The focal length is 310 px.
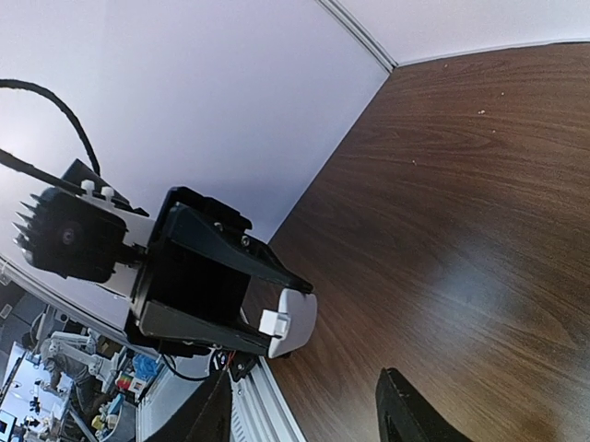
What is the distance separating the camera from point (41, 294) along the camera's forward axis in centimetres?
57.1

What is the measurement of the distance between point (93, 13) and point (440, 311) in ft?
2.809

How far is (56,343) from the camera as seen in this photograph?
984 mm

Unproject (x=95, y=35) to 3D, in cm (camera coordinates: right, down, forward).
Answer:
(-45.5, -40.9, 50.9)

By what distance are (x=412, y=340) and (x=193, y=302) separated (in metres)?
0.252

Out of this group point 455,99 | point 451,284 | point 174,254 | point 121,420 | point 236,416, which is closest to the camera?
point 174,254

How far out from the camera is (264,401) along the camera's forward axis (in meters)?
0.427

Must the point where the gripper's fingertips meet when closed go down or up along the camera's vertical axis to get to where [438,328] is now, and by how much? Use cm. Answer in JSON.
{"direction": "down", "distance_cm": 6.3}

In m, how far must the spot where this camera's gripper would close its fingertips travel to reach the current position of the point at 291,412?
0.356

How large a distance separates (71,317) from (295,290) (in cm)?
77.4

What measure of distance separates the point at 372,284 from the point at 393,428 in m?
0.341

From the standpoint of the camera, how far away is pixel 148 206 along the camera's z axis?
64.9 centimetres

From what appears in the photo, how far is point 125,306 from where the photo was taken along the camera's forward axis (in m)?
0.680

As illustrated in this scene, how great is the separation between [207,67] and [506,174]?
0.617 m

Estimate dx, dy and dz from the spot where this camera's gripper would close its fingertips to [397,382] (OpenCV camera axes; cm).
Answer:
(2.7, -0.8, -1.3)

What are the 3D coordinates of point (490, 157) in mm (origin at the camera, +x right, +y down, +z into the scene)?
(256, -82, 360)

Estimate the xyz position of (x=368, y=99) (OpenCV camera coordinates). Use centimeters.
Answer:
(18.4, -32.0, 78.5)

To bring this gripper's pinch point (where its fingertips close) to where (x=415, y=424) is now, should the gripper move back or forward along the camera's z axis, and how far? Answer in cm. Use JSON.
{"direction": "back", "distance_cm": 3.3}

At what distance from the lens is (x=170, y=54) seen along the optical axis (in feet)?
1.919

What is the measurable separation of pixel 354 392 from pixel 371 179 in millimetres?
360

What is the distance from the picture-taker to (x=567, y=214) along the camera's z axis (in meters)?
0.240

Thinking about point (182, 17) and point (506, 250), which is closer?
point (506, 250)

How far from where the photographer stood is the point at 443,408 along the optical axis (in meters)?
0.240

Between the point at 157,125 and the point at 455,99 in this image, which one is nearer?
the point at 455,99

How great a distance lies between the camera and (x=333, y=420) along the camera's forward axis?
32.4 centimetres

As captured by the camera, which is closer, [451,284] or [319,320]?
[451,284]

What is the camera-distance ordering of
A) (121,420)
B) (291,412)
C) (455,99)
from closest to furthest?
(291,412)
(455,99)
(121,420)
